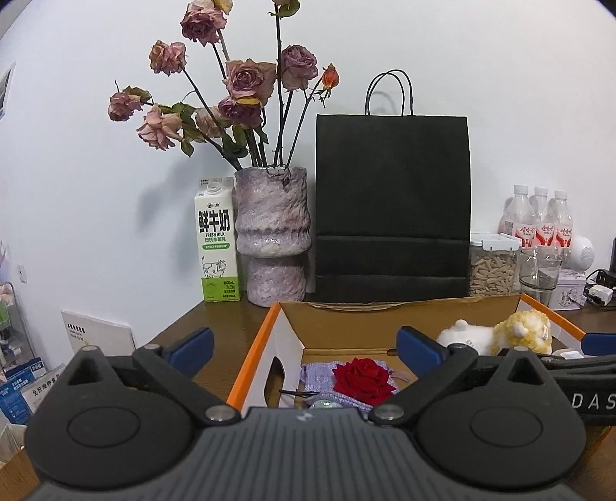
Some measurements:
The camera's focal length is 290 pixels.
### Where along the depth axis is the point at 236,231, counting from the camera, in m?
About 0.523 m

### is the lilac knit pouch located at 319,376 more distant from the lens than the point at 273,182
No

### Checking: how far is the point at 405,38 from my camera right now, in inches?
About 17.9 in

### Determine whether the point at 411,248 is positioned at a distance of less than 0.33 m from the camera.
No

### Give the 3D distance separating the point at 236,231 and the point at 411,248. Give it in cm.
About 31.2 cm

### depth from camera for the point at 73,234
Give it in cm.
About 72.5 cm

